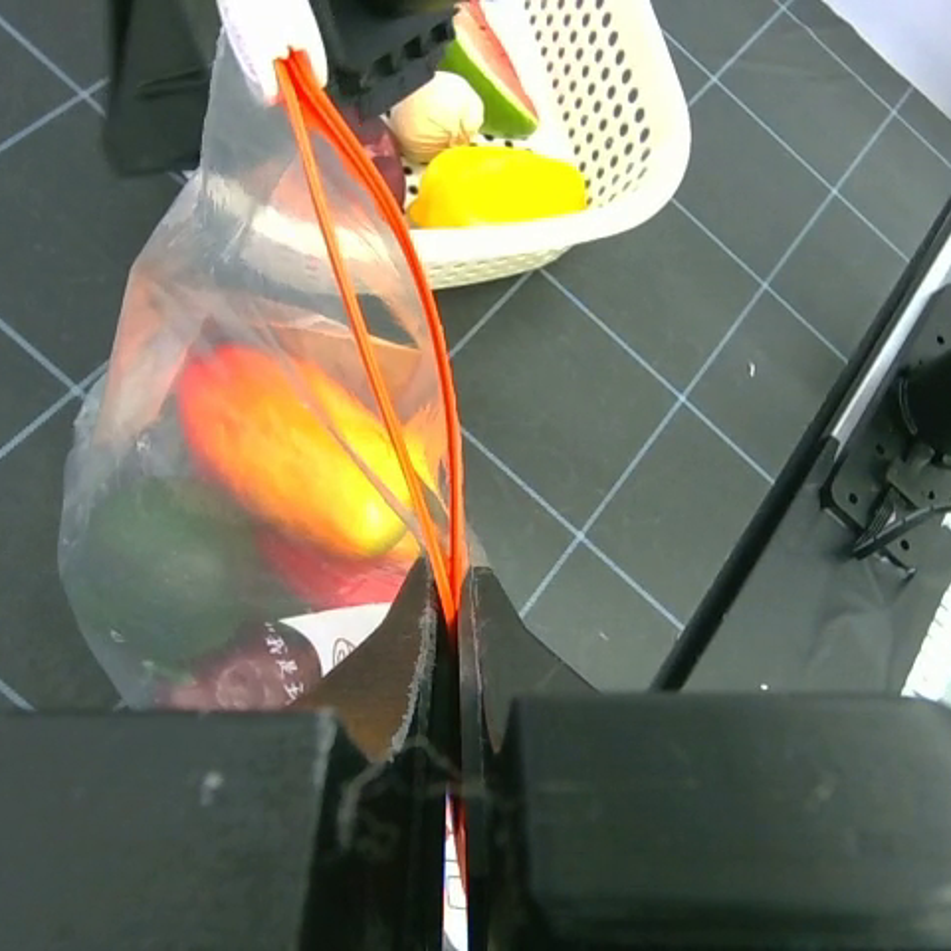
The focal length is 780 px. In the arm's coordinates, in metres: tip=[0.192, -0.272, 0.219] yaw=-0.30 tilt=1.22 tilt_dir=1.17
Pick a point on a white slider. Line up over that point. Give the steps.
White slider: pixel (264, 30)
Where the gripper would land: (331, 668)
Offset right in the image ≈ -0.043 m
Offset up in the image ≈ 0.057 m
Image right, in the arm's axes = (cos(yaw), sin(yaw)) = (cos(-0.30), sin(-0.30)) = (0.955, -0.296)
Image up, in the arm's axes = (-sin(yaw), cos(yaw)) = (0.296, 0.955)
Move = offset right × image right + offset up × image up = -0.043 × (0.955, -0.296) + 0.057 × (0.296, 0.955) = (-0.024, 0.067) m
New position = tip + move = (0.192, -0.272) + (-0.024, 0.067) = (0.168, -0.205) m
Length of the move = √((-0.024)² + 0.067²) = 0.071 m
Lined up before moving (within 0.02 m)? 0.071 ≥ 0.02, so no
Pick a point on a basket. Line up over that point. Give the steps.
Basket: pixel (617, 100)
Where the gripper would land: (331, 668)
Offset right in the image ≈ 0.124 m
Offset up in the image ≈ 0.283 m
Image right, in the arm's axes = (cos(yaw), sin(yaw)) = (cos(-0.30), sin(-0.30)) = (0.955, -0.296)
Image up, in the arm's axes = (-sin(yaw), cos(yaw)) = (0.296, 0.955)
Move = offset right × image right + offset up × image up = 0.124 × (0.955, -0.296) + 0.283 × (0.296, 0.955) = (0.202, 0.234) m
New position = tip + move = (0.192, -0.272) + (0.202, 0.234) = (0.394, -0.038) m
Length of the move = √(0.202² + 0.234²) = 0.309 m
Lined up before moving (within 0.02 m)? 0.309 ≥ 0.02, so no
